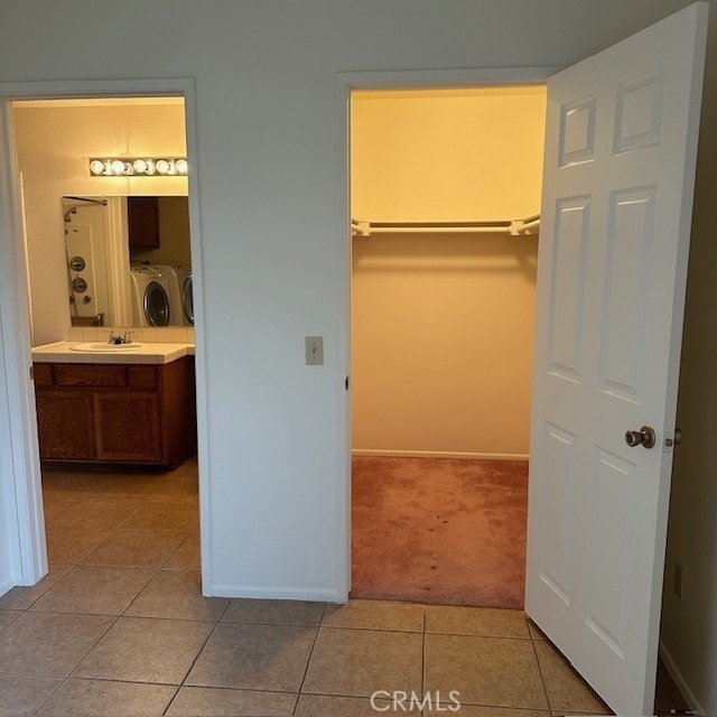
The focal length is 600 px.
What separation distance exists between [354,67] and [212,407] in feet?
4.55

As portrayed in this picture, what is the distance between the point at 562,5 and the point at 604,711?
231cm

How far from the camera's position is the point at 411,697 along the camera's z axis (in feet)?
6.30

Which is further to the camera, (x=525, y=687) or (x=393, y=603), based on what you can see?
(x=393, y=603)

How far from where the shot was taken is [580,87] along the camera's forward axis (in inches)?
74.6

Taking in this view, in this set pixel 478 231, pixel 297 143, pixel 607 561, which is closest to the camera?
pixel 607 561

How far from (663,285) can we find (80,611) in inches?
95.1

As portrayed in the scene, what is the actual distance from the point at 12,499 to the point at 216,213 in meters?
1.50

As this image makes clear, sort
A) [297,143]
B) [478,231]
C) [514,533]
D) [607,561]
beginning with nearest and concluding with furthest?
[607,561] → [297,143] → [514,533] → [478,231]

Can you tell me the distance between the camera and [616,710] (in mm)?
1806

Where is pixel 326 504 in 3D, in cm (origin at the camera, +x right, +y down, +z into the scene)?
(-13, 59, 241)

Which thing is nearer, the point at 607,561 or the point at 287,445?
the point at 607,561

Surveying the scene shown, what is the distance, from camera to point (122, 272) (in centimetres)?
425

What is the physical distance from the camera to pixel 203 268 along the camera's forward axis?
232 cm

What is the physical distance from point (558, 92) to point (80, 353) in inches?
123

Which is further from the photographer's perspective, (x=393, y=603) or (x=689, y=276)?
(x=393, y=603)

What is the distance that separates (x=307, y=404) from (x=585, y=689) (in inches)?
53.6

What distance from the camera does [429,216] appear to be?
13.1 ft

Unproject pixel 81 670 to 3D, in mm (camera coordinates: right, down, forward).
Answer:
(-946, 1065, 2047)

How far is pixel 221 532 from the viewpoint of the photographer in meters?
2.47

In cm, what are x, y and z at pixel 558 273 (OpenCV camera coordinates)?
(68, -29, 204)

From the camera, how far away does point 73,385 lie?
12.6 ft

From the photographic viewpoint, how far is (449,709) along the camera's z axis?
1.86 metres
